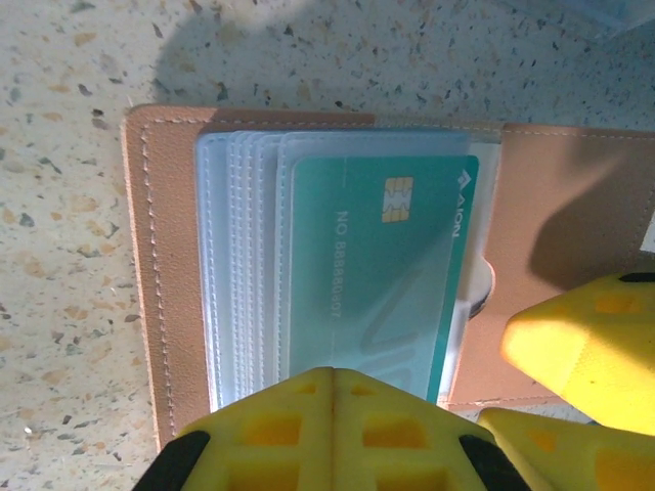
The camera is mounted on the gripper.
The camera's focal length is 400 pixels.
Tell me which of the surface at (506, 239) and the card holder at (164, 286) sits nearer to the lens. -> The card holder at (164, 286)
Which one's further back, the surface at (442, 130) or the surface at (602, 165)? -> The surface at (602, 165)
In this picture, how far from the camera is the surface at (300, 145)? A rough figure will do. -> 8cm
So which is further, the teal credit card at (379, 276) or the surface at (206, 208)? -> The teal credit card at (379, 276)
The surface at (529, 387) — depth? A rough figure will do. -> 16cm
How far is it from the card holder at (164, 286) over to the teal credit card at (379, 276)? A rough figure will do. -> 5cm
